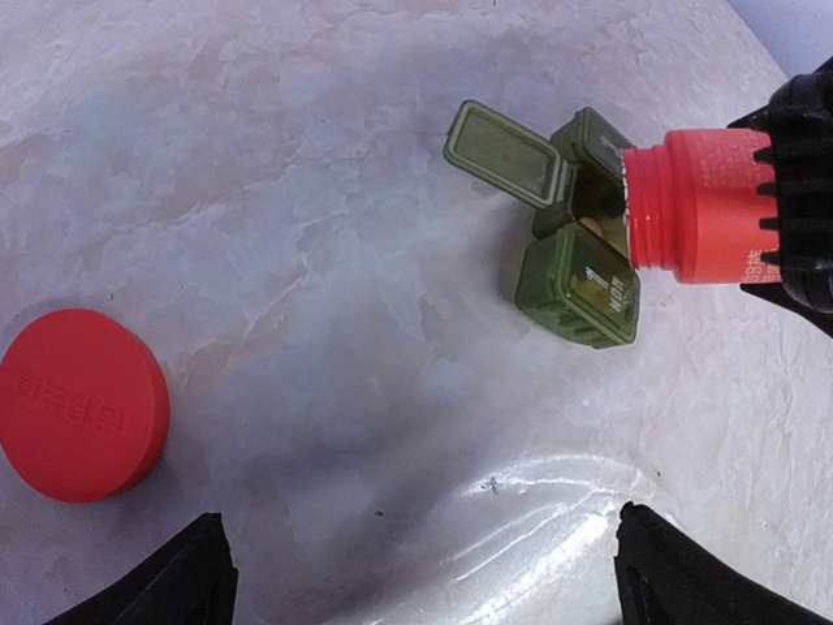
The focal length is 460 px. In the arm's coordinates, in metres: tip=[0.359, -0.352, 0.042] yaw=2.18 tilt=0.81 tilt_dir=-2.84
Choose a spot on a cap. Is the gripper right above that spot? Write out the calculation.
Cap: pixel (85, 406)
Spot straight below the gripper: (388, 521)
Offset right in the image ~ -0.084 m
Offset up in the image ~ 0.028 m
Image right, in the arm's axes = (cos(yaw), sin(yaw)) = (cos(2.18), sin(2.18)) = (-0.572, 0.820)
Image up, in the arm's axes = (-sin(yaw), cos(yaw)) = (-0.820, -0.572)
Move = offset right * image right + offset up * image up = -0.084 * (-0.572, 0.820) + 0.028 * (-0.820, -0.572) = (0.025, -0.085) m
Target = tip + move = (0.359, -0.352) + (0.025, -0.085) = (0.384, -0.437) m
Distance to move = sqrt(0.025**2 + (-0.085)**2) = 0.089 m
Lined up (within 0.02 m)? 0.089 >= 0.02, so no
